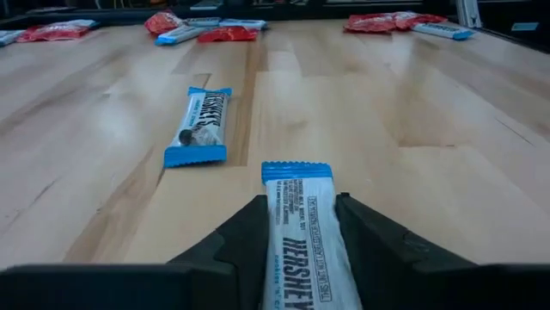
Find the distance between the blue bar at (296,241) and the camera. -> 9.2 cm.
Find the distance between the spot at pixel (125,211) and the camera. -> 14.0 cm.
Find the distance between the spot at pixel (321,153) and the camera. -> 17.7 cm.
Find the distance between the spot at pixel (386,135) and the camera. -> 19.0 cm.
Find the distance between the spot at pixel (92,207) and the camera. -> 14.3 cm.
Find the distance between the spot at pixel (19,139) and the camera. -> 20.2 cm.
